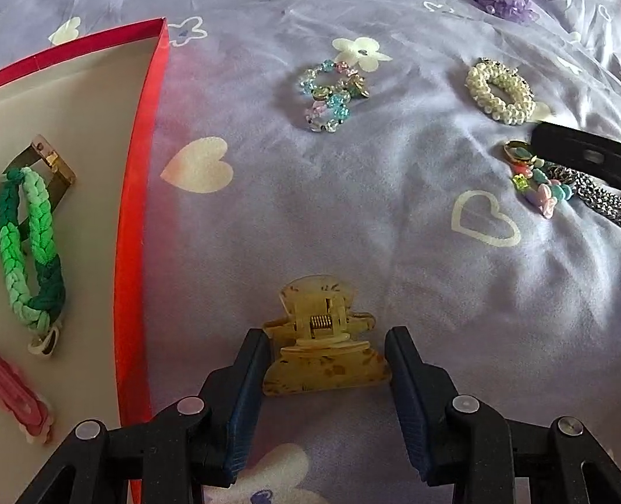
Operator: Along the viewing direction, how far away is the surface at x=289, y=75? Reply in plain English.
Robot: Somewhere near 0.210 metres.
Operator: Along the viewing direction, how far away is the surface at x=432, y=331? Reply in plain English.
Robot: Somewhere near 0.129 metres.
Operator: Along the viewing direction, how far away is the surface at x=596, y=157? Reply in plain English.
Robot: Somewhere near 0.114 metres.
Operator: Along the viewing direction, how far away is the surface at x=102, y=41? Reply in plain English.
Robot: Somewhere near 0.200 metres.
